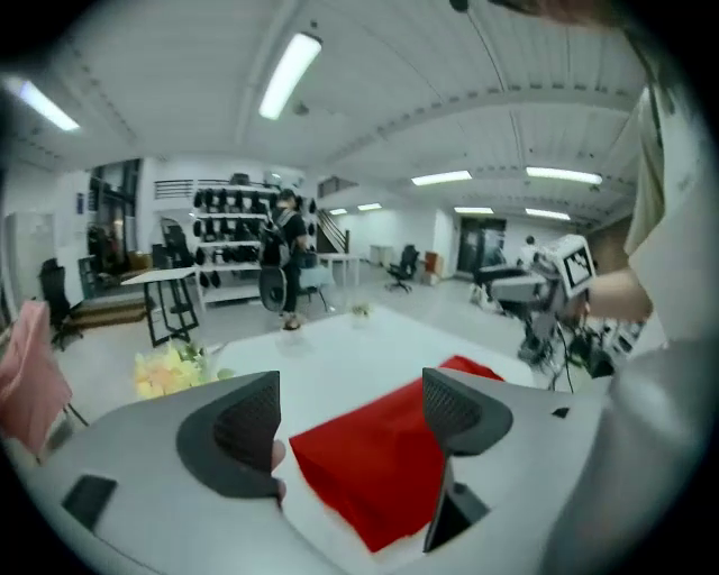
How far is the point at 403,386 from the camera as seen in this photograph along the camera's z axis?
0.29 m

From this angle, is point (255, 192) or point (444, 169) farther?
point (444, 169)

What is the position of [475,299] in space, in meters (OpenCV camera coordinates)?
(2.756, 0.271, 3.416)

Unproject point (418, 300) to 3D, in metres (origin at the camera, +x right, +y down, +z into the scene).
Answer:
(1.325, 0.274, 3.458)

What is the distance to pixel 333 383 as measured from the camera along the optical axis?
0.31 m

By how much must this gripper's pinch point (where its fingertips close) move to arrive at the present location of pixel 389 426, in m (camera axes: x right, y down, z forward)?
(0.042, 0.154, 0.099)

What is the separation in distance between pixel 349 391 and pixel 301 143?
3.76 m

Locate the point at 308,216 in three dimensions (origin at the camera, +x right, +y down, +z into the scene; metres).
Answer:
(-0.873, -1.314, 2.909)

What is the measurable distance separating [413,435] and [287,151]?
4202 millimetres

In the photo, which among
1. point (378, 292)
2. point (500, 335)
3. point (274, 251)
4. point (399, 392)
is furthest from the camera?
point (378, 292)

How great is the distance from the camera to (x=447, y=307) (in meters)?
3.16

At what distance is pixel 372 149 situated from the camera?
2685 mm

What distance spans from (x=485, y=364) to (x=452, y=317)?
2.68m

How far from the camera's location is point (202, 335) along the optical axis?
1.55 metres

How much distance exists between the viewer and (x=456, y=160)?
2.57 meters

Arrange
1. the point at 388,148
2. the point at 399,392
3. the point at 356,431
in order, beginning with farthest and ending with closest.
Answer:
the point at 388,148 > the point at 399,392 > the point at 356,431

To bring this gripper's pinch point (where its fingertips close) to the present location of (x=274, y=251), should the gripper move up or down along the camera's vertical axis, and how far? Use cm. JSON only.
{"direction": "up", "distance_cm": 43.6}

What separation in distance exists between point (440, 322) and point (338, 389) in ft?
8.44

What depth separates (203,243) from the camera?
1.93 meters

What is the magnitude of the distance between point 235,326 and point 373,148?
3705mm

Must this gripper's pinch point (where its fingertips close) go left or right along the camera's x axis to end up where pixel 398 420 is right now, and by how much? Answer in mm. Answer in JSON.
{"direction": "right", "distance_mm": 57}

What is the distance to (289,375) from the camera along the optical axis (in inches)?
12.46

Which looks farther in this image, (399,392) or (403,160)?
(403,160)

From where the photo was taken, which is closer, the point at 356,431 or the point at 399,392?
the point at 356,431

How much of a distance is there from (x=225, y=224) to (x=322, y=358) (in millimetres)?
2735

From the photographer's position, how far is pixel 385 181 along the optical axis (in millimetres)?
4214

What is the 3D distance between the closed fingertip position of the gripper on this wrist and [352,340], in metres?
0.38
